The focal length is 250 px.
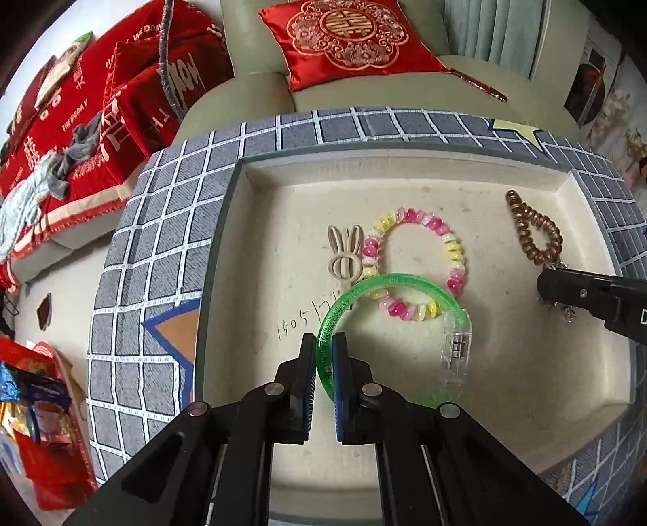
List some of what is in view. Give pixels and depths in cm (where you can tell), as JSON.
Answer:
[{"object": "beige rabbit-shaped hair clip", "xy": [344, 259], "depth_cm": 14.8}, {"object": "cream tray", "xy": [404, 178], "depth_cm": 17.0}, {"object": "green bangle", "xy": [364, 288]}, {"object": "grey grid-patterned cover", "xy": [161, 226], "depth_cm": 19.1}]

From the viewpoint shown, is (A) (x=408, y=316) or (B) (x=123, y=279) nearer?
(A) (x=408, y=316)

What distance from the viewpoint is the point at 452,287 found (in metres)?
0.13

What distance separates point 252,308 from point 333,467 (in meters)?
0.10

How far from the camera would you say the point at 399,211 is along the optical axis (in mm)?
153

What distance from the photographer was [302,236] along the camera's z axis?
0.524ft

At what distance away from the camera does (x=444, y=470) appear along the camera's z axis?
0.05 metres

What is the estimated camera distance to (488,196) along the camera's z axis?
158 mm

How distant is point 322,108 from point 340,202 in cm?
37.4

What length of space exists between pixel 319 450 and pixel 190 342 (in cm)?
10.5

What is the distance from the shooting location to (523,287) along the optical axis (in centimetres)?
12.7

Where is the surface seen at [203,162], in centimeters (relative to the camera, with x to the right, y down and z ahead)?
(-12.9, -12.0, 21.8)

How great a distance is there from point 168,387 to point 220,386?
58 millimetres

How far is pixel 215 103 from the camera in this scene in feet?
1.24

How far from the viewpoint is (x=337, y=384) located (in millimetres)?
81

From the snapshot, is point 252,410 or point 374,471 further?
point 374,471

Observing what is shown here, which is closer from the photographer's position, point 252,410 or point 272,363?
point 252,410

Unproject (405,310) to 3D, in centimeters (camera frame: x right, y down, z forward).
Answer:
(4.2, 1.8, 12.8)
